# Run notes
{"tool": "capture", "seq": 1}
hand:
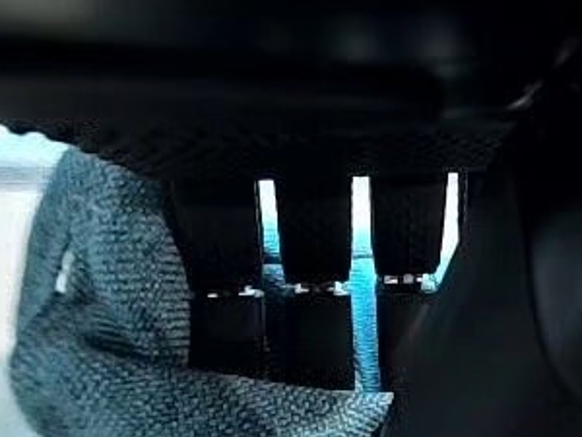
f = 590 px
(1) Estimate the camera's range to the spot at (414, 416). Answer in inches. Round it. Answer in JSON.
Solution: {"estimate_in": 3}
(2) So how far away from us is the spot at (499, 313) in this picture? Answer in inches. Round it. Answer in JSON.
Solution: {"estimate_in": 2}
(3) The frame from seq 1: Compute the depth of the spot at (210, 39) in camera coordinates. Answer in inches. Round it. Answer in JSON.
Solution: {"estimate_in": 2}
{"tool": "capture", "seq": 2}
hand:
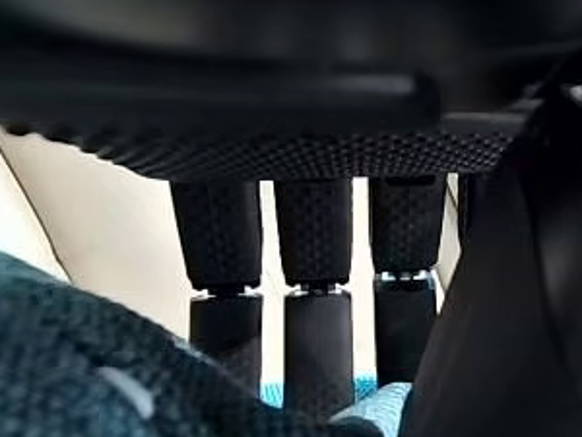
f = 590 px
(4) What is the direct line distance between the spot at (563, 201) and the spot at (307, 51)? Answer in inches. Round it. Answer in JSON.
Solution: {"estimate_in": 1}
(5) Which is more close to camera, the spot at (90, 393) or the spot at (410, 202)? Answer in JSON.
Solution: {"estimate": "spot at (90, 393)"}
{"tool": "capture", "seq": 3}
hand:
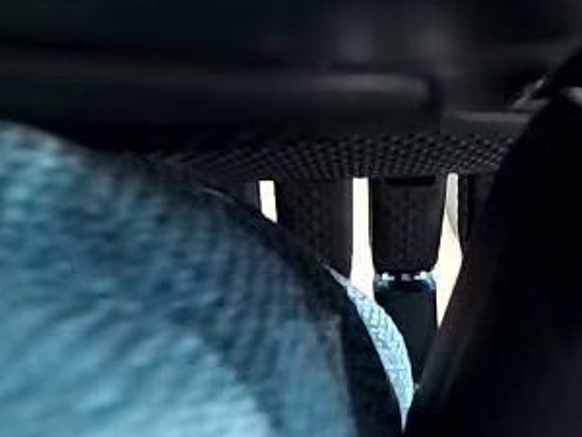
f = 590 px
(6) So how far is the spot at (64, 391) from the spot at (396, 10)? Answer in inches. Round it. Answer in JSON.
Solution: {"estimate_in": 2}
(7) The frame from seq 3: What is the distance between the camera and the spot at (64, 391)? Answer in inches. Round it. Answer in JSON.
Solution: {"estimate_in": 2}
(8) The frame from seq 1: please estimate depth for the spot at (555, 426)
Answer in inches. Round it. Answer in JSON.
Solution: {"estimate_in": 2}
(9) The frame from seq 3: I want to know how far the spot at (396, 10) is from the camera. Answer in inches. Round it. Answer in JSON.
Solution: {"estimate_in": 2}
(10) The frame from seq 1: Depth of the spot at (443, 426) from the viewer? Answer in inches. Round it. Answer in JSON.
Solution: {"estimate_in": 3}
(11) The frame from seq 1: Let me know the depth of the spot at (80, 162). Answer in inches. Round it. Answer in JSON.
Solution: {"estimate_in": 5}
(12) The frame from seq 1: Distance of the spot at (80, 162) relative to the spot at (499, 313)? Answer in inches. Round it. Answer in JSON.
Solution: {"estimate_in": 3}
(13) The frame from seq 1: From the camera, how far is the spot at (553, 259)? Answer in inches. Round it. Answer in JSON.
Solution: {"estimate_in": 2}
